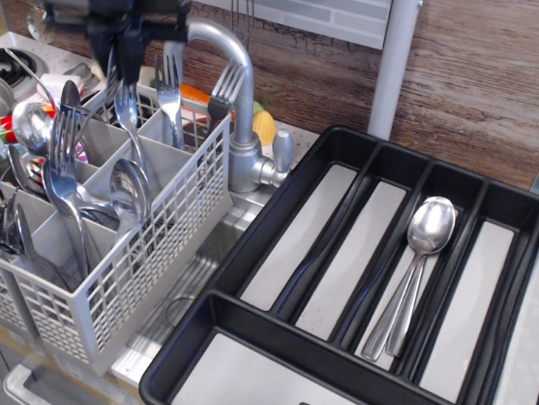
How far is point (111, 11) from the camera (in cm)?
38.9
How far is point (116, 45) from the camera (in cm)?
43.8
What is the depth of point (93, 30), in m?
0.402
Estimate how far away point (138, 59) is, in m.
0.419
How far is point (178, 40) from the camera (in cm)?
41.4
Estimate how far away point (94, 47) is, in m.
0.414
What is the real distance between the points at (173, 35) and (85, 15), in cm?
6.4
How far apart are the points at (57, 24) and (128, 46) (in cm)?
5.2
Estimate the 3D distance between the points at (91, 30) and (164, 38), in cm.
5.0
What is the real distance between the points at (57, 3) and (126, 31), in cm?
4.8
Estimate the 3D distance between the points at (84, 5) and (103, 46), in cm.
3.1
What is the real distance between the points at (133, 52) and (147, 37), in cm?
1.5
